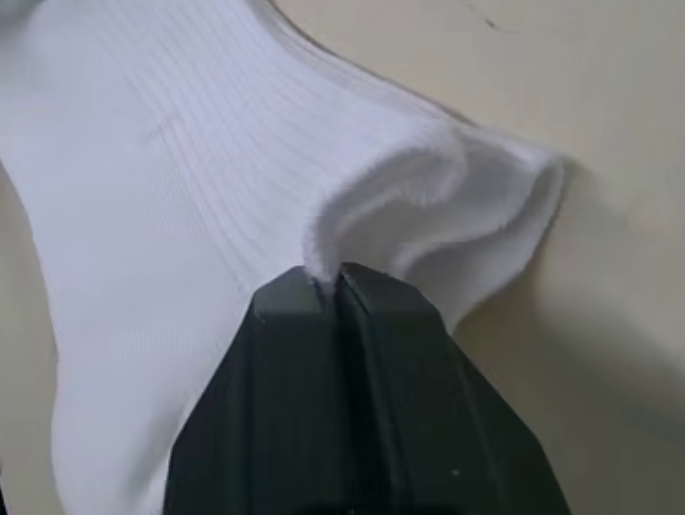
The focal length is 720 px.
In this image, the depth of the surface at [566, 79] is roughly 0.114 m.
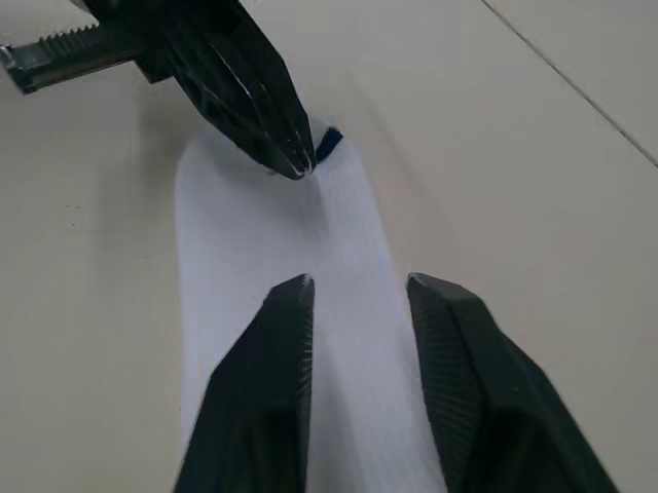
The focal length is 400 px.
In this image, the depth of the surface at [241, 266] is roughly 0.162 m.
